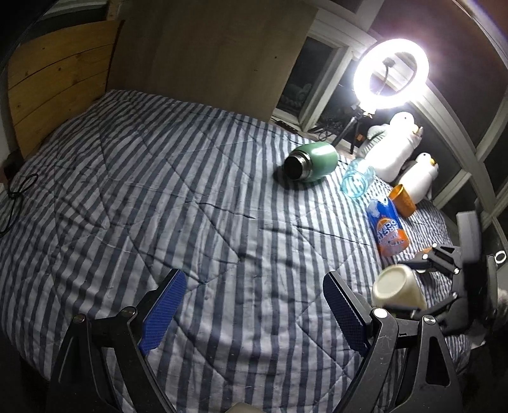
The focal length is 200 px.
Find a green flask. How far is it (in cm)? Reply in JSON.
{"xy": [311, 161], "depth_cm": 32.8}
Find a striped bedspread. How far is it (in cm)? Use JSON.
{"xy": [147, 185], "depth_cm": 24.6}
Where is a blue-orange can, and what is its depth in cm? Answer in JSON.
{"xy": [392, 240], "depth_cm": 29.5}
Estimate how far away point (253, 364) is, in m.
0.154
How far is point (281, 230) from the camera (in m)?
0.277
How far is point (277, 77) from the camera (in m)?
0.408
